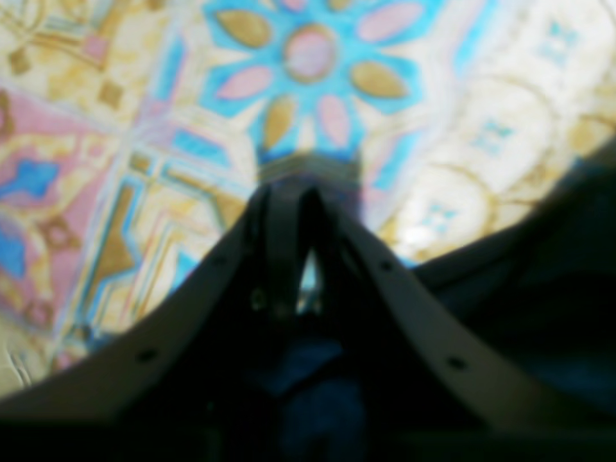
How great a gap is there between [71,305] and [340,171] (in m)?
0.120

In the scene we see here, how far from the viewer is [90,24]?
11.3 centimetres

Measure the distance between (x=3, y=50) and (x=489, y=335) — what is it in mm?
192

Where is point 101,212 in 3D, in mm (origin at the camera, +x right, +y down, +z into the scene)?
(-77, -7, 130)

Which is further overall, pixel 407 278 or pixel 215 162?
pixel 215 162

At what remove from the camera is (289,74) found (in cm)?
11.3

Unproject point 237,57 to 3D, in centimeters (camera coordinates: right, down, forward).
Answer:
(-2.3, -5.6, 11.3)

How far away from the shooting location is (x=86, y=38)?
11.4 cm

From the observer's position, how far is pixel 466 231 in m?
0.120

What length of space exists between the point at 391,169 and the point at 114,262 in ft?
0.359

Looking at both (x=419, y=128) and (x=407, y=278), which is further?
(x=419, y=128)

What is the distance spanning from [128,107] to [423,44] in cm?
9.9

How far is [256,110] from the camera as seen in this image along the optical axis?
116 millimetres

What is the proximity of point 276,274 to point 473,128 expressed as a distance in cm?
7.9

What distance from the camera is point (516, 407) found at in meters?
0.048

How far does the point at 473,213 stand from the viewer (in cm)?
12.0

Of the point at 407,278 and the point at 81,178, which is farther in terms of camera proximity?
the point at 81,178

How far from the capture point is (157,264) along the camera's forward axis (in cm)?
13.3

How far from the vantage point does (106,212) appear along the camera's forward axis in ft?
0.425

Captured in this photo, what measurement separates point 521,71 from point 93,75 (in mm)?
138

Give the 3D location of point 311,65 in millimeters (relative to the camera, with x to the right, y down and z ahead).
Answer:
(1, -53, 112)
